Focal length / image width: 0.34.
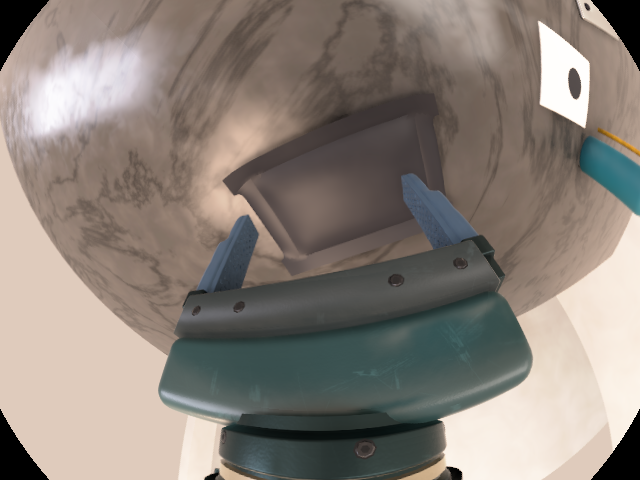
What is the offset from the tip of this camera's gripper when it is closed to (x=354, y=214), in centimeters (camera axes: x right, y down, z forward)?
(2.6, 0.2, 3.7)

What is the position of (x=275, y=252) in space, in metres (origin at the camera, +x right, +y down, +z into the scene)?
(-0.048, 0.013, 0.232)

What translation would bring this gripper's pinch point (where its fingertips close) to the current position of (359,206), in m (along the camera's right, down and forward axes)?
(0.030, -0.005, 0.032)

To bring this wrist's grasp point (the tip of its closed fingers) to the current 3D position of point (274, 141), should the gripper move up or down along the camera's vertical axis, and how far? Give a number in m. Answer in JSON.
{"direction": "up", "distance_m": 0.054}

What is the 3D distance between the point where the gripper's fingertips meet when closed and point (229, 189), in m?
0.086

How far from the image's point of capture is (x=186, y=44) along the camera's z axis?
0.324ft

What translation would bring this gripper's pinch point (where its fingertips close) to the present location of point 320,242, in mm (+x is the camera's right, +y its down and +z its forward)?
(-3, 26, 61)

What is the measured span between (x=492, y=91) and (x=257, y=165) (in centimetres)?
22.0

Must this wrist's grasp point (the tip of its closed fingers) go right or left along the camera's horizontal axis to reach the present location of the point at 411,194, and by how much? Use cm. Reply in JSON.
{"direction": "right", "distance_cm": 5.1}

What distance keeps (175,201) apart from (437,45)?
279mm

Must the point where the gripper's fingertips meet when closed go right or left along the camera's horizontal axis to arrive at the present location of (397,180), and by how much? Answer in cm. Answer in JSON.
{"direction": "right", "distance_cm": 6.1}

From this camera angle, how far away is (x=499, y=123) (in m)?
0.135

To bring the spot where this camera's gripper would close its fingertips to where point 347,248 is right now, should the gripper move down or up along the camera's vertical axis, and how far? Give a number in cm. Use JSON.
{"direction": "down", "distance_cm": 3.3}

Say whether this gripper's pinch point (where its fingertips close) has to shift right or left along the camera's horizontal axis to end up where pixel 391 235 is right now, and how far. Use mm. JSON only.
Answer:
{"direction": "right", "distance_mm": 66}

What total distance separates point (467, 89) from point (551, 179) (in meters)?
0.187

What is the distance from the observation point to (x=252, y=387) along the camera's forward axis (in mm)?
43

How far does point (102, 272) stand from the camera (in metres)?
0.271

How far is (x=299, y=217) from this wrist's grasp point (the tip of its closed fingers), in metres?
0.047

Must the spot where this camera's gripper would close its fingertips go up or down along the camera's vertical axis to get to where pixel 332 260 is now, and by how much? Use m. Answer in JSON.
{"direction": "down", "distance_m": 0.045}

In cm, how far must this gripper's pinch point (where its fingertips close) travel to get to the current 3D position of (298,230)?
6.0
